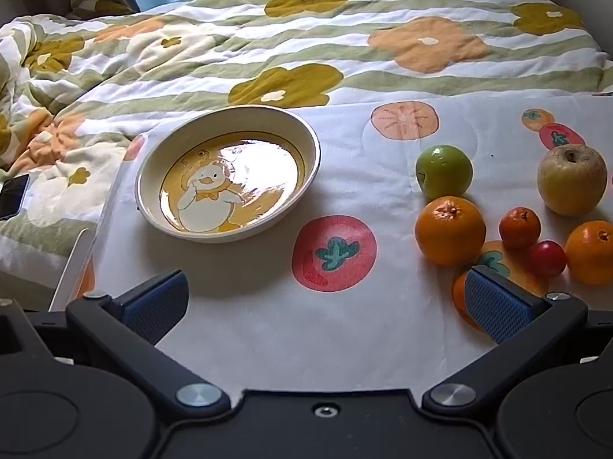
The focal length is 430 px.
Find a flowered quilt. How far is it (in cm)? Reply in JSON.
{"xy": [56, 97], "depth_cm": 100.2}
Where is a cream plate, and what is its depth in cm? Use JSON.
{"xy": [232, 170], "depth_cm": 46.3}
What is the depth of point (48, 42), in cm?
119.8
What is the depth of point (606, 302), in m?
0.305
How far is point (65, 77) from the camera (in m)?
1.039
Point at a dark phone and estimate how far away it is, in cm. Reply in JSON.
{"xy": [14, 188], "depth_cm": 78.1}
